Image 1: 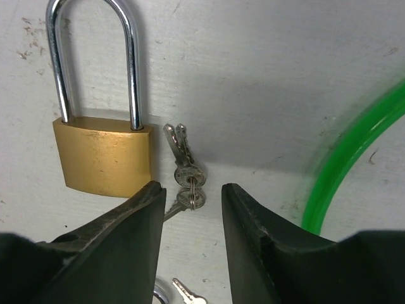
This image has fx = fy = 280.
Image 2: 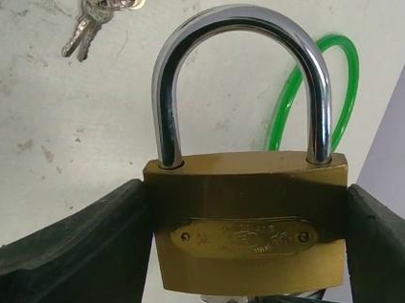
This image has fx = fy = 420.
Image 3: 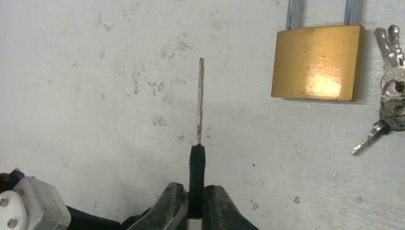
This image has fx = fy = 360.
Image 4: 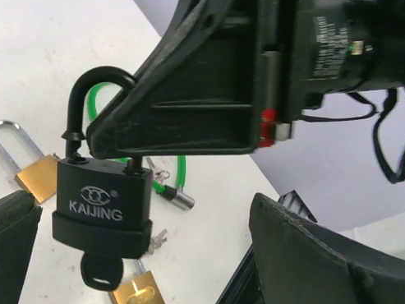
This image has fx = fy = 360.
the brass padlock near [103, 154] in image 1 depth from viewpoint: 154 millimeters.
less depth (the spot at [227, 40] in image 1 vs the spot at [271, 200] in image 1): The spot at [227, 40] in image 1.
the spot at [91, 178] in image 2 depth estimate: 305 millimeters.
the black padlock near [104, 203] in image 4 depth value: 178 millimeters.
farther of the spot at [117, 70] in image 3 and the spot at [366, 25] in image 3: The spot at [117, 70] in image 3.
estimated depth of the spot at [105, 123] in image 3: 415 millimeters.
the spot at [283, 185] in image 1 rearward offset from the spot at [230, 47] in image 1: 38 millimeters.
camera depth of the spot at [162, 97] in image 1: 150 millimeters.
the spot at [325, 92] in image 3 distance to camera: 225 millimeters.
